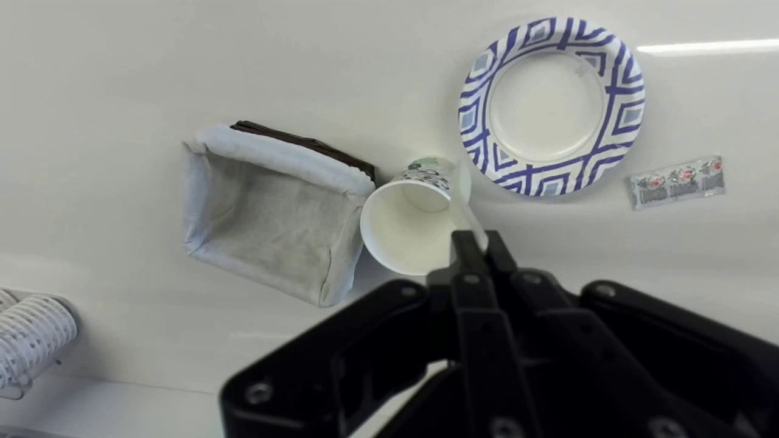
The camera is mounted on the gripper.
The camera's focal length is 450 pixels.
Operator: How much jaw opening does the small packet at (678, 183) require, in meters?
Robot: About 0.035 meters.
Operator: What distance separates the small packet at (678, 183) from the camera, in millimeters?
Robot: About 405 millimeters.
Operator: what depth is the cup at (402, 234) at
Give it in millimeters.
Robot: About 406 millimeters.
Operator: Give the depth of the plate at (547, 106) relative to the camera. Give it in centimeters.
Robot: About 40.5 centimeters.
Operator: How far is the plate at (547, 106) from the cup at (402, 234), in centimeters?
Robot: About 17.5 centimeters.
